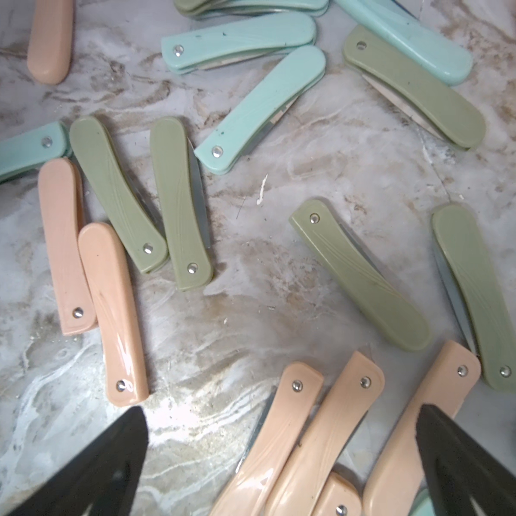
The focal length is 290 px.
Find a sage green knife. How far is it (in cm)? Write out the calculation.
Pixel: (145, 244)
Endpoints: (78, 119), (157, 268)
Size in the image = √((157 − 78)² + (268 − 119)²) = 169 px
Physical size ≈ 10.0 cm
Depth = focal length × physical size ÷ size in the image = 290 × 10.0 ÷ 169 = 17.2 cm
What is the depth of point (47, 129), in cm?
18.4
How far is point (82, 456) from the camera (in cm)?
7.2
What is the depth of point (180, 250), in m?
0.17
